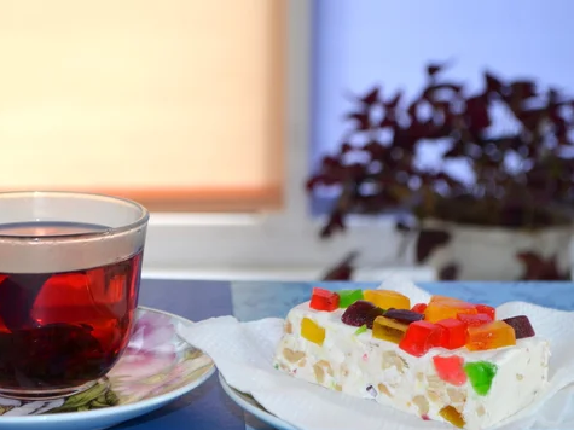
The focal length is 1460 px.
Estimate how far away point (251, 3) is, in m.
1.447
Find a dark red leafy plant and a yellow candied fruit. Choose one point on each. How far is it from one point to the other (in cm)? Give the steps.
Dark red leafy plant: pixel (467, 137), depth: about 119.3 cm
Yellow candied fruit: pixel (491, 336), depth: about 57.6 cm
Offset in the image plane: about 15.7 cm
Depth offset = 119.3 - 57.6 = 61.7 cm
Distance = sqrt(offset in the image plane^2 + depth offset^2) = sqrt(15.7^2 + 61.7^2) = 63.7 cm
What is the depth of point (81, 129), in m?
1.495
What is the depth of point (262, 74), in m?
1.478
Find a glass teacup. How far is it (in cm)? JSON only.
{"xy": [28, 286], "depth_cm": 56.6}
